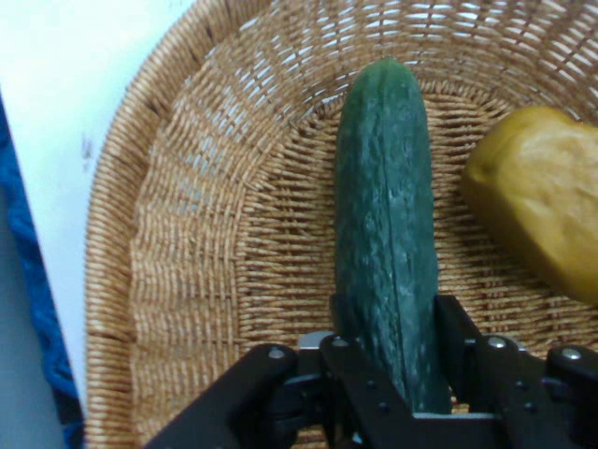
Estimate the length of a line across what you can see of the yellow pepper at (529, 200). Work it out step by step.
Actual size: about 6.6 cm
Edges: (529, 107), (529, 267)
Size in the image = 267 - 107 = 160 px
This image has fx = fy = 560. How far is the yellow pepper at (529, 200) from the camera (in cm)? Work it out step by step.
Distance from the camera = focal length * actual size / size in the image = 560 * 6.6 / 160 = 23.1 cm
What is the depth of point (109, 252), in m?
0.221
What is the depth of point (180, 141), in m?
0.257
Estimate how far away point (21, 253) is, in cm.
56.5
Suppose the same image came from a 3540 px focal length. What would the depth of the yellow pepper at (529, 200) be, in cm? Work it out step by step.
Distance from the camera = focal length * actual size / size in the image = 3540 * 6.6 / 160 = 146.0 cm
